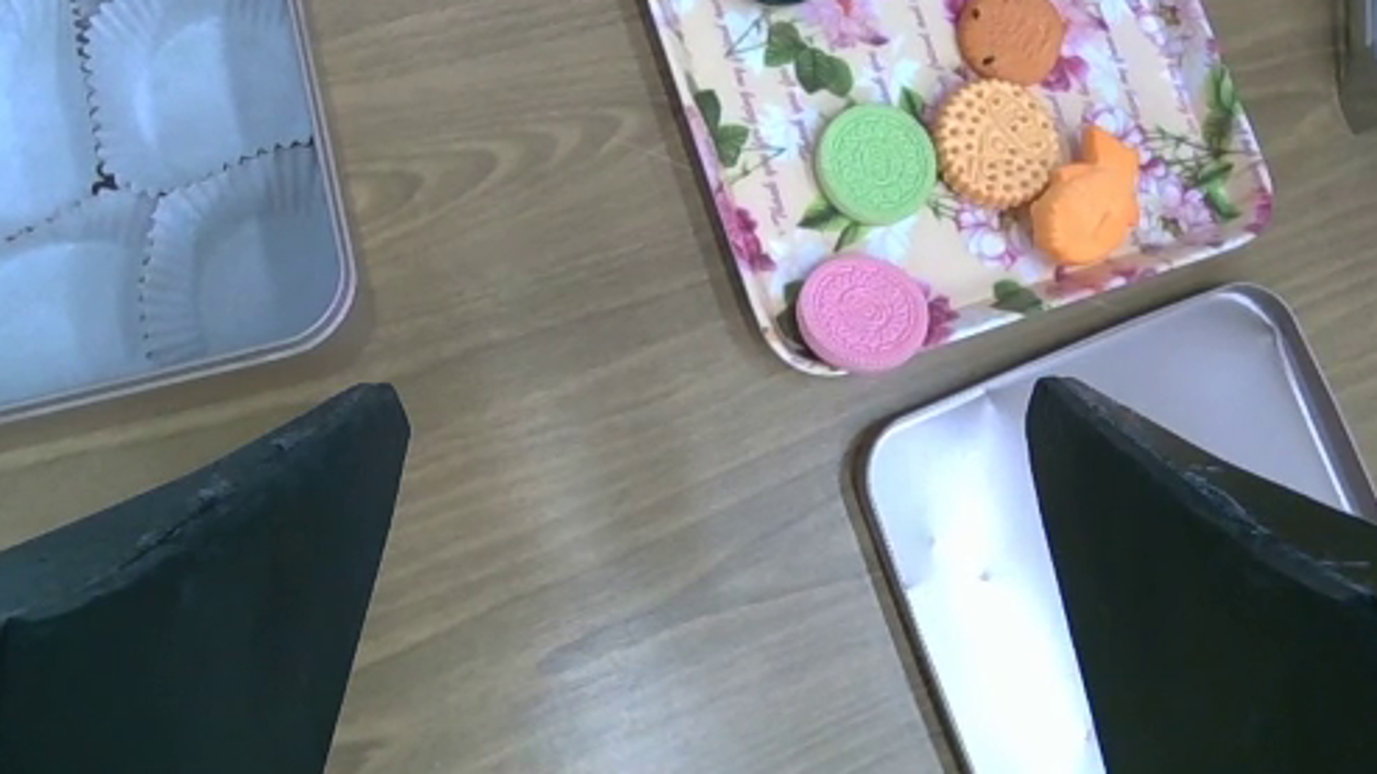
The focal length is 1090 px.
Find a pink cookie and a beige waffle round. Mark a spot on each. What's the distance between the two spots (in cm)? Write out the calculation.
Pink cookie: pixel (861, 311), depth ≈ 37.1 cm
Beige waffle round: pixel (998, 132), depth ≈ 39.9 cm
Difference in the image plane ≈ 8.4 cm
Depth difference = 39.9 − 37.1 = 2.8 cm
Straight-line distance = √(difference in the image plane² + depth difference²) = √(8.4² + 2.8²) = 8.9 cm
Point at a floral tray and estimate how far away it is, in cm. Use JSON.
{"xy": [761, 74], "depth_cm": 39.7}
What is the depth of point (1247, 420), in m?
0.411
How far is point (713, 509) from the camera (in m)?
0.365
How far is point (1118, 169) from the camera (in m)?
0.405
